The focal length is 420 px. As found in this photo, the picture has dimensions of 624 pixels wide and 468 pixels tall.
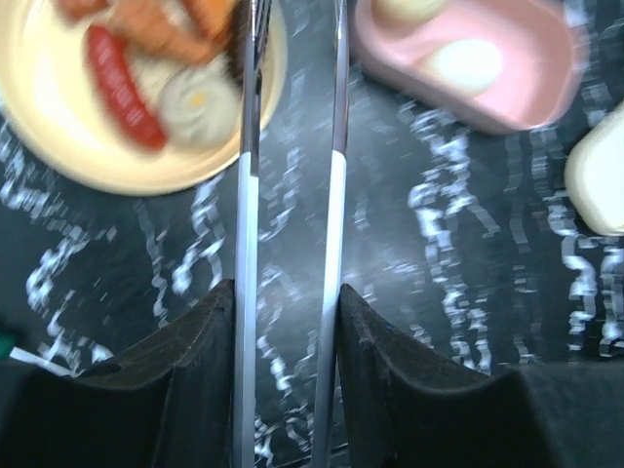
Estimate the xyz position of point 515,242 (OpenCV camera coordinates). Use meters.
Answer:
(0.192, 0.008, 0.406)

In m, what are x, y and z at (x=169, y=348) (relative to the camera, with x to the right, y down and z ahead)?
(-0.029, 0.023, 0.084)

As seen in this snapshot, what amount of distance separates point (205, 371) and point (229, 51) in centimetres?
27.7

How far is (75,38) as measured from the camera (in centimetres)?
29.8

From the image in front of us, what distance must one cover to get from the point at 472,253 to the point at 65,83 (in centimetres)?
36.6

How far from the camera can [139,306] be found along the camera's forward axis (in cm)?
32.9

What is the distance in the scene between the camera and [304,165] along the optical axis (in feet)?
1.15

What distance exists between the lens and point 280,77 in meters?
0.32

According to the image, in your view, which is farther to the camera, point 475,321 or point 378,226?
point 475,321

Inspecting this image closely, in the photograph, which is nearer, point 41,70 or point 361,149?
point 41,70

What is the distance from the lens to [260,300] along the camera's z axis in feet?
1.16

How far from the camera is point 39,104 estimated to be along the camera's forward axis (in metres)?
0.29

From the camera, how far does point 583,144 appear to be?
1.319ft

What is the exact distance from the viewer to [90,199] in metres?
0.31

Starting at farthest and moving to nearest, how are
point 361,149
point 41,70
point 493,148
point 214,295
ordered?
point 493,148
point 361,149
point 41,70
point 214,295

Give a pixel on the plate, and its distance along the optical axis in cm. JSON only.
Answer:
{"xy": [42, 109], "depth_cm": 29.2}

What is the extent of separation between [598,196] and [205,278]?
377 millimetres

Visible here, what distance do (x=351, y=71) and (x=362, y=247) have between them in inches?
5.82
